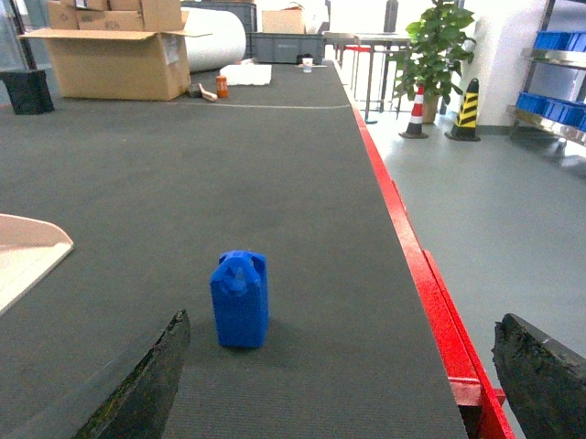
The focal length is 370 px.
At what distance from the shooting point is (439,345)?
0.365 metres

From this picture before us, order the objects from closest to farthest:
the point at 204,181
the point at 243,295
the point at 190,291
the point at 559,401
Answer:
the point at 559,401
the point at 243,295
the point at 190,291
the point at 204,181

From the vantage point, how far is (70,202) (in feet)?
2.117

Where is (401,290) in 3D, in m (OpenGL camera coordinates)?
(0.121, -0.073, -0.434)

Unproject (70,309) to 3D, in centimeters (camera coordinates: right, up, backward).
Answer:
(-24.9, -8.9, -40.2)

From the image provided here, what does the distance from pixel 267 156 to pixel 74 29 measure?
1.037 metres

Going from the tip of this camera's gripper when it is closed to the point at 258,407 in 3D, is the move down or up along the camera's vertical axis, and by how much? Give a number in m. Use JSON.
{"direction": "down", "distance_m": 0.123}

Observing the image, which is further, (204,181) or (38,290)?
(204,181)

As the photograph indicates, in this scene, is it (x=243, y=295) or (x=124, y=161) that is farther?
(x=124, y=161)

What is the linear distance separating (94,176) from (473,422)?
0.764 m

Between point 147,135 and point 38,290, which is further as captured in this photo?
point 147,135

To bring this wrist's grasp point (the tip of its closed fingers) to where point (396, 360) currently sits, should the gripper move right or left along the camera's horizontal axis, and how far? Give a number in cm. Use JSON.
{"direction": "right", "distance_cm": 8.1}

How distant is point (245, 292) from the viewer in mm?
317

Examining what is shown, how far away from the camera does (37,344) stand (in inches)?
14.10

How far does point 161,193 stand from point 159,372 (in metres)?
0.660

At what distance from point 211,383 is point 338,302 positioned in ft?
0.532

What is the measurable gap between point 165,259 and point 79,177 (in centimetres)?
39.4

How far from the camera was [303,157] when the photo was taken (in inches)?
34.41

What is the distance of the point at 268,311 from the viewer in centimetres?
39.9

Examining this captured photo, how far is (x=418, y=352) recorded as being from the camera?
1.148 ft

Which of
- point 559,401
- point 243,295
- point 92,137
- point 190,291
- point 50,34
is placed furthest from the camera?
point 50,34

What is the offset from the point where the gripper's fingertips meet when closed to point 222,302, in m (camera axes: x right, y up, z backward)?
(-0.075, -0.042, -0.223)

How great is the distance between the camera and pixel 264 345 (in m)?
0.355

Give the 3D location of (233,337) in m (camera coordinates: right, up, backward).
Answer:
(-0.061, -0.101, -0.343)

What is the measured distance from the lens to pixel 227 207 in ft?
2.085

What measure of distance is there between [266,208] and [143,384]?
561mm

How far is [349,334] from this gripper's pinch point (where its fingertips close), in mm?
284
